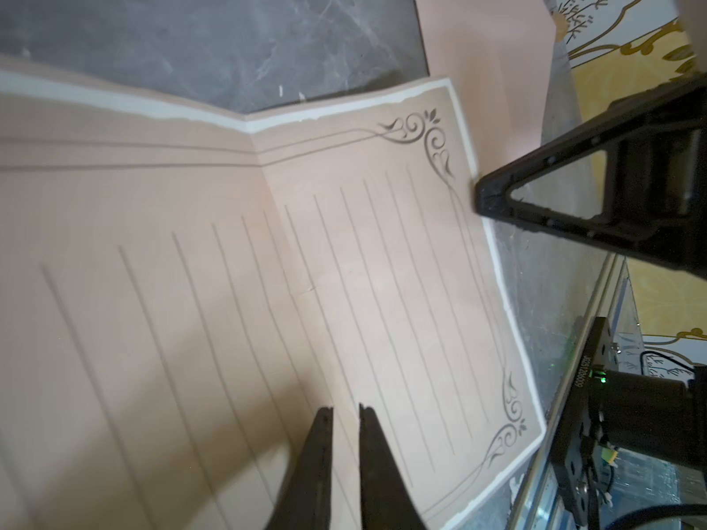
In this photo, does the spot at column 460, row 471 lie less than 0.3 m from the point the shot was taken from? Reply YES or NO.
YES

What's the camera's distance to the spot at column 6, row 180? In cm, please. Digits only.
6.1

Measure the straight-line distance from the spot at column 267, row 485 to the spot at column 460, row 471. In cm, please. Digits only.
10.3

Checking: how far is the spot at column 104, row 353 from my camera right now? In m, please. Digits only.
0.070

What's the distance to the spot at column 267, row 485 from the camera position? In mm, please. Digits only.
94

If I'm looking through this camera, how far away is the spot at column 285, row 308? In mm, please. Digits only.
102

